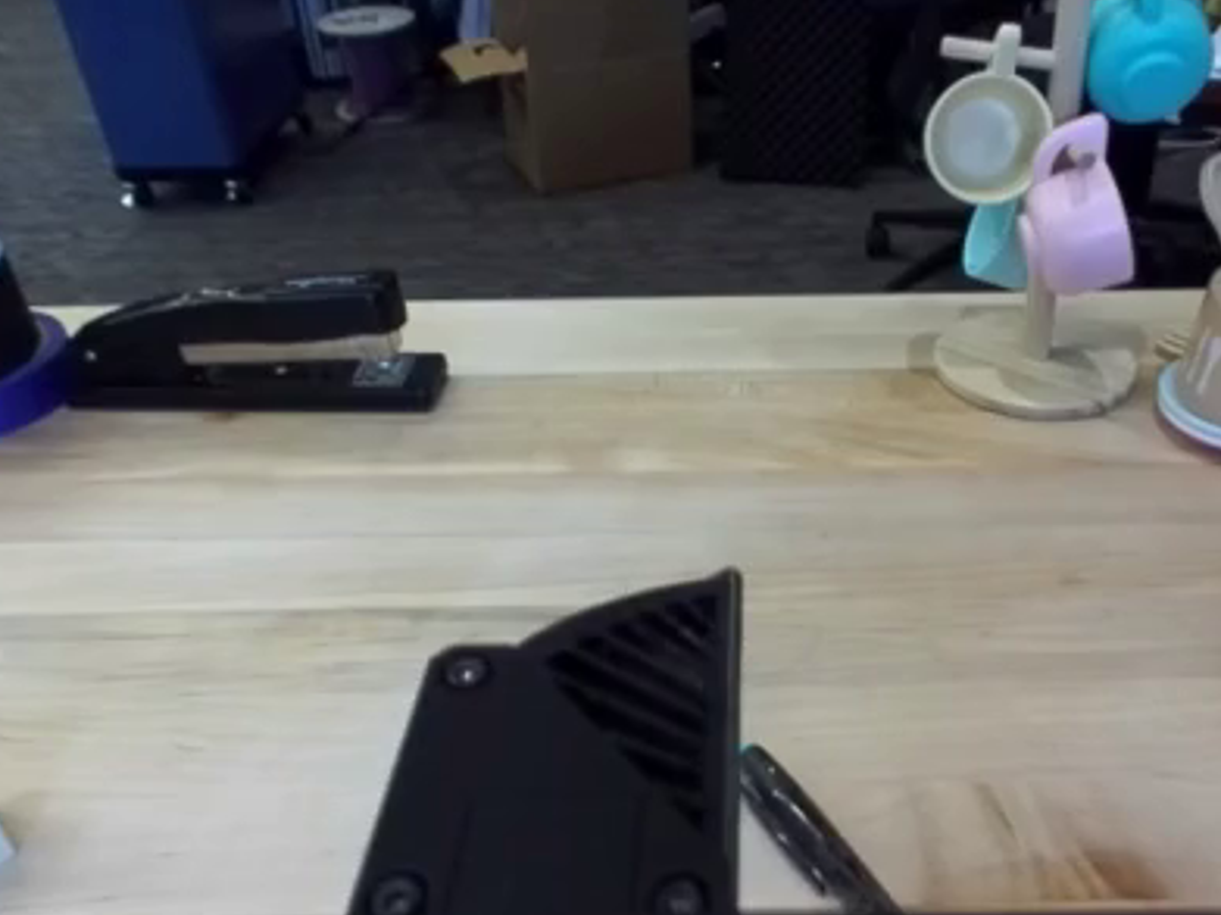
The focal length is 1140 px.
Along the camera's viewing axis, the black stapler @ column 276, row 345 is 547 millimeters out.
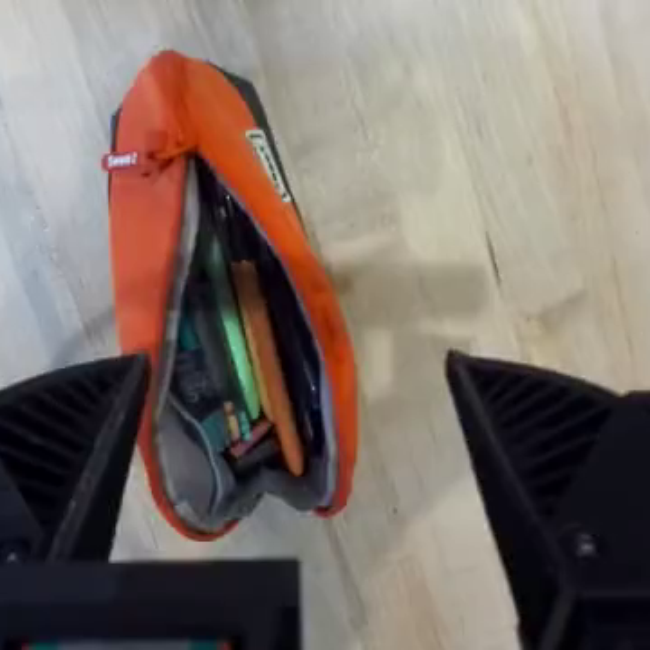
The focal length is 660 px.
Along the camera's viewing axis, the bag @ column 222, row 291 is 325 millimeters out.
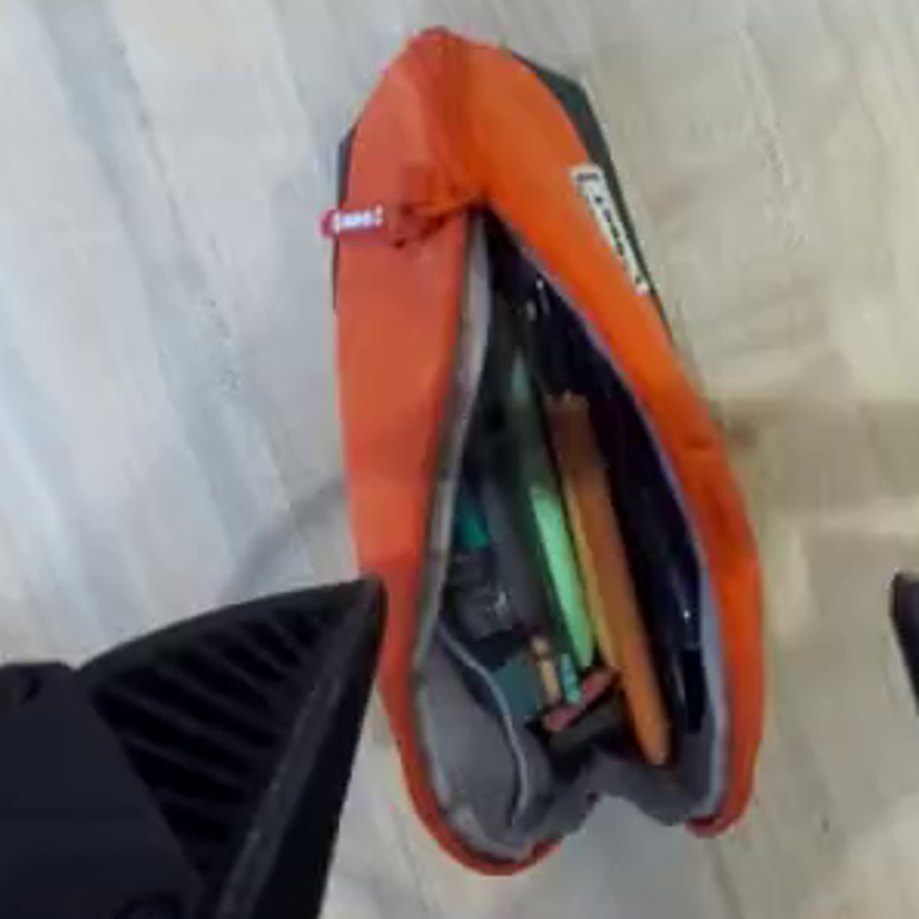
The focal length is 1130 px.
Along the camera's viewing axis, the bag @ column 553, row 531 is 325 millimeters out.
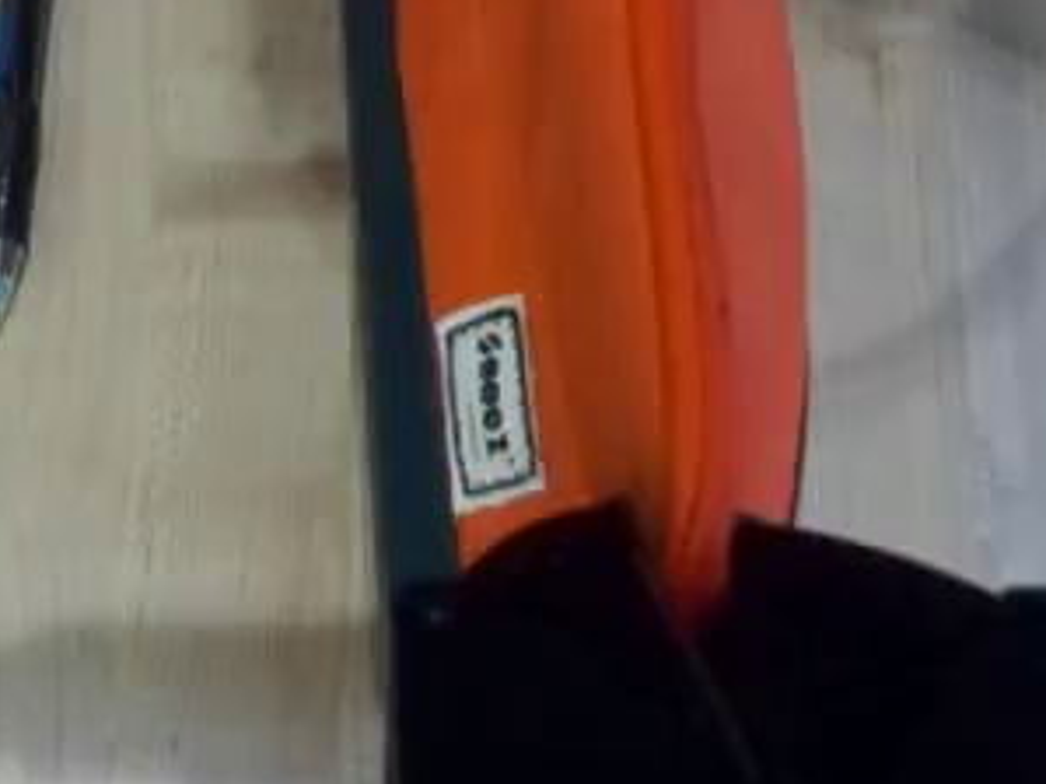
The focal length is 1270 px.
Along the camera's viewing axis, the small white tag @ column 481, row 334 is 228 millimeters out.
